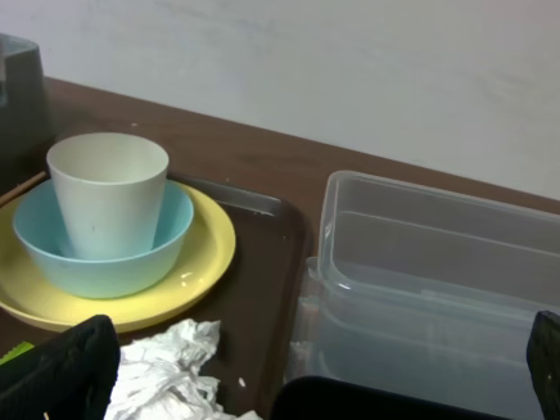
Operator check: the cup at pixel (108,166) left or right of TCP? Looks like left.
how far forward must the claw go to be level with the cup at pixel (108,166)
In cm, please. 21.2 cm forward.
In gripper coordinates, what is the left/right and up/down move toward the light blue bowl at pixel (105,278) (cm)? The gripper should go 13.8 cm to the left and 9.0 cm down.
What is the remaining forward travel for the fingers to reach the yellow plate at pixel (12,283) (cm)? 15.9 cm or so.
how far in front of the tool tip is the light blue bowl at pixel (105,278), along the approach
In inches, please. Close to 6.1 in.
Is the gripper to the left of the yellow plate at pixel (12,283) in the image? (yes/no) no
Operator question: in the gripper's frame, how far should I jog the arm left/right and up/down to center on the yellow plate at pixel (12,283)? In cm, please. The sideways and vertical offset from the gripper's axis to the yellow plate at pixel (12,283) is 20.7 cm to the left and 9.8 cm down.
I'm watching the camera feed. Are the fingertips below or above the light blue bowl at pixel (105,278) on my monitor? In the shot, the fingertips are below the light blue bowl at pixel (105,278).
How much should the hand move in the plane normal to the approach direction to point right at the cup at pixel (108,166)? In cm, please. In gripper coordinates, pointing the fingers straight at the cup at pixel (108,166) calls for a shift of 15.2 cm to the left and 3.3 cm down.
